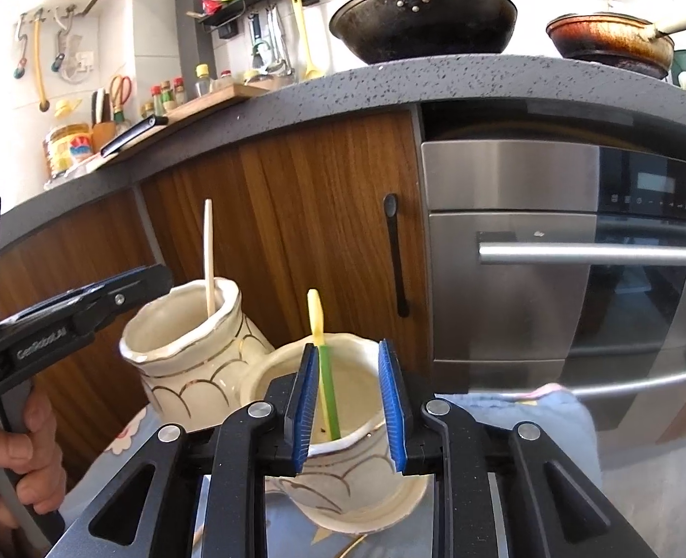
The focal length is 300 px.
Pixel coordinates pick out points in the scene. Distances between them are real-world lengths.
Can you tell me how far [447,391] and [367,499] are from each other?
13.68 inches

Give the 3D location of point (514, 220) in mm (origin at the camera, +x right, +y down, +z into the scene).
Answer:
(184, -63, 284)

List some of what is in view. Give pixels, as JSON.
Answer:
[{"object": "steel oven", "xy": [571, 267]}]

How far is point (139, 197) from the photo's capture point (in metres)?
0.443

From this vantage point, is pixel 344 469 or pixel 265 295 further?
pixel 265 295

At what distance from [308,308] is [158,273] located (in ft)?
0.965

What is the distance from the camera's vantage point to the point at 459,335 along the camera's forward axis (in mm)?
376

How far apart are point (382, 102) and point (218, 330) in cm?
23.9

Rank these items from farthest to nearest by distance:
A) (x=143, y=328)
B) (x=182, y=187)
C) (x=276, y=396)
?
(x=182, y=187) > (x=143, y=328) > (x=276, y=396)

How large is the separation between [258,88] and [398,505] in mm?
410

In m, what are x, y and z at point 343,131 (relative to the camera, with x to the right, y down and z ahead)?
(0.000, -0.159, 0.300)

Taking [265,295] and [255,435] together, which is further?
[265,295]

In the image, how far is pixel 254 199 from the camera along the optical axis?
1.238ft

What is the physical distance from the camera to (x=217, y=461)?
0.182 ft

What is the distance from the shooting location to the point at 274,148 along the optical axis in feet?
1.095

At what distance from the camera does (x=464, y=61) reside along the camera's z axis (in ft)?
0.667

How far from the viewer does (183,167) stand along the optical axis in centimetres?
38.8

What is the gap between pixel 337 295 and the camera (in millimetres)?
408
